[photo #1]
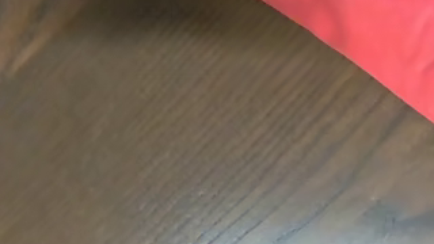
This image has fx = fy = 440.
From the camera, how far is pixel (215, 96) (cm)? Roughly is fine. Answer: About 23 cm
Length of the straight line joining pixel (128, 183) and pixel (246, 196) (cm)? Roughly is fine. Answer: About 6 cm
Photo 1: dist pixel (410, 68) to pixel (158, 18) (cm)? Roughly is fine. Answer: About 13 cm
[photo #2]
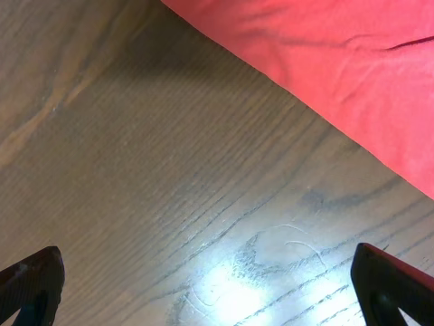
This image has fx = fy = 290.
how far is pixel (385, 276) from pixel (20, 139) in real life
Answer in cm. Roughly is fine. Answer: About 27 cm
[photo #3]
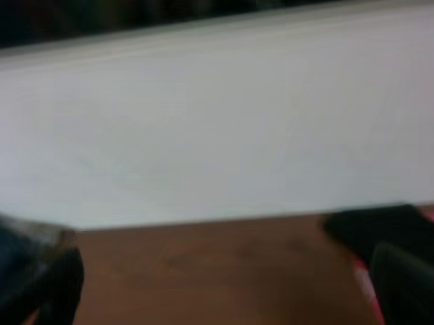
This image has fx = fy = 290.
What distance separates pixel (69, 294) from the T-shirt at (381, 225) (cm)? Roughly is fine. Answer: About 50 cm
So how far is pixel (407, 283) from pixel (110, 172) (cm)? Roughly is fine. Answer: About 54 cm
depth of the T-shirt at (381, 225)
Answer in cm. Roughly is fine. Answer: About 48 cm
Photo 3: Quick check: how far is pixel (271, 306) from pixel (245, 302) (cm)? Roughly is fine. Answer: About 4 cm
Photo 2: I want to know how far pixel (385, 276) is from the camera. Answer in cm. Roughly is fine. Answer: About 8 cm
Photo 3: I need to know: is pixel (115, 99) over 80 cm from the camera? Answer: No
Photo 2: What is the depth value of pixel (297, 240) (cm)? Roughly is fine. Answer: About 23 cm
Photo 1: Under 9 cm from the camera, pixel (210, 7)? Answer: No
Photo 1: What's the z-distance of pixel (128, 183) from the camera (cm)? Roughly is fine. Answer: About 24 cm
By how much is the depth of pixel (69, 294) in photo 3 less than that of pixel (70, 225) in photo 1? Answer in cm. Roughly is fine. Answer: 15 cm
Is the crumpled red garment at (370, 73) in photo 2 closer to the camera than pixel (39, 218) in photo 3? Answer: Yes
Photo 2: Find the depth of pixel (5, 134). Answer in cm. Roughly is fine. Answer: About 24 cm
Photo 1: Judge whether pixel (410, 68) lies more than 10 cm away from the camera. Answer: Yes
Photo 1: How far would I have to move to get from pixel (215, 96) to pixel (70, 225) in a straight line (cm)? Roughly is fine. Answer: About 11 cm
